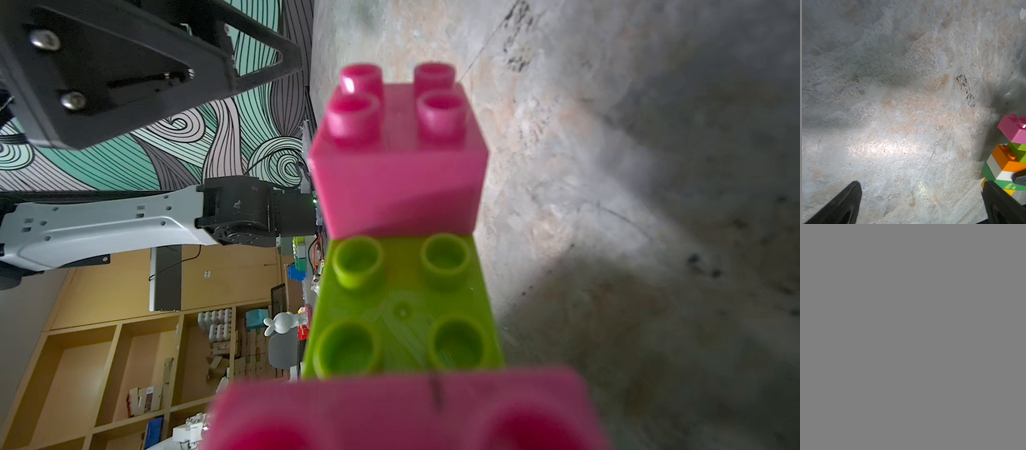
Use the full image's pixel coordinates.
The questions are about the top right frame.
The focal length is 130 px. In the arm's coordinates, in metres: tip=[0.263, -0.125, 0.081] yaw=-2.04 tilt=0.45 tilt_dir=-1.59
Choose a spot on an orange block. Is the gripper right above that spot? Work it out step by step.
Orange block: pixel (1005, 166)
Where the gripper would land: (898, 141)
Offset right in the image ≈ 0.144 m
Offset up in the image ≈ -0.045 m
Image right, in the arm's axes = (cos(yaw), sin(yaw)) = (cos(-2.04), sin(-2.04)) = (-0.452, -0.892)
Image up, in the arm's axes = (-sin(yaw), cos(yaw)) = (0.892, -0.452)
Move = offset right × image right + offset up × image up = 0.144 × (-0.452, -0.892) + (-0.045) × (0.892, -0.452) = (-0.105, -0.108) m
Target = tip + move = (0.263, -0.125) + (-0.105, -0.108) = (0.158, -0.233) m
Distance to move = √((-0.105)² + (-0.108)²) = 0.151 m
Lined up (within 0.02 m)? 0.151 ≥ 0.02, so no
